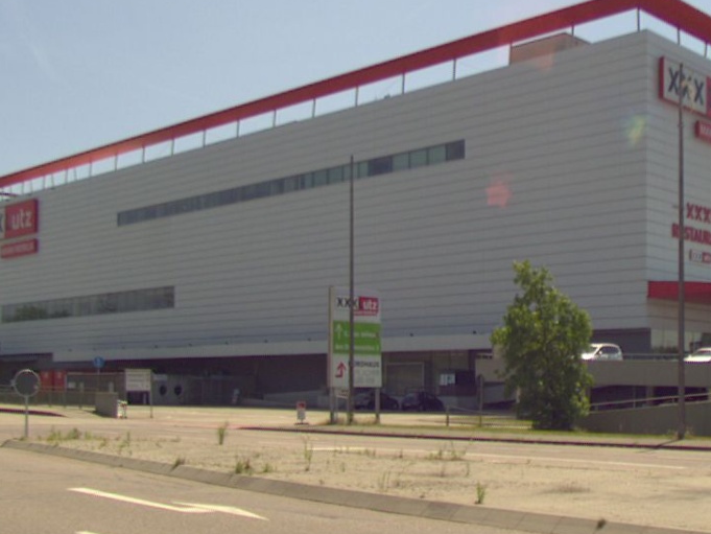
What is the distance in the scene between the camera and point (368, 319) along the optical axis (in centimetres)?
4677

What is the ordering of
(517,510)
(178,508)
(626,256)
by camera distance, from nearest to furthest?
(517,510), (178,508), (626,256)

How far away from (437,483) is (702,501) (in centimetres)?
379

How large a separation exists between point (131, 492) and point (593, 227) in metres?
66.6

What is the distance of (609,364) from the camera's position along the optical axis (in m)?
54.2

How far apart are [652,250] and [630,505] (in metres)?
67.1

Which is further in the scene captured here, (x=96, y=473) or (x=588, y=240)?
(x=588, y=240)

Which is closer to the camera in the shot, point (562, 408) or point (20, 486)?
point (20, 486)

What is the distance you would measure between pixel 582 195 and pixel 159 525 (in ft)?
233

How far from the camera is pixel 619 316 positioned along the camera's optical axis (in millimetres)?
75240

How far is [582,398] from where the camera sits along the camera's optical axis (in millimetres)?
40278

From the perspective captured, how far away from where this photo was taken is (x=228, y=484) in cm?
1529

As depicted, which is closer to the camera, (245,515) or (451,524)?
(451,524)

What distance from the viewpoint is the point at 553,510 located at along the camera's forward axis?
33.8ft

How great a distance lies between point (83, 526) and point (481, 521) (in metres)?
4.24

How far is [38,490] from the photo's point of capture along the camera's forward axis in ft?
49.3

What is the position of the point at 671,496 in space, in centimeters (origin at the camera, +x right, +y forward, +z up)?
(367, 1159, -257)

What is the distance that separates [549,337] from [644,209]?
36.6m

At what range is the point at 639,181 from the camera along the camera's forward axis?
246 feet

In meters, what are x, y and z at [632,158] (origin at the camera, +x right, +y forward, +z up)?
(20.38, 75.71, 7.78)

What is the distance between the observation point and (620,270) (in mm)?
75553

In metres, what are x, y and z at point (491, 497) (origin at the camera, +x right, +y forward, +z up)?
(1.58, 11.75, -2.58)

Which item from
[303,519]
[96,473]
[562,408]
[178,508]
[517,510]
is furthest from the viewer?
[562,408]
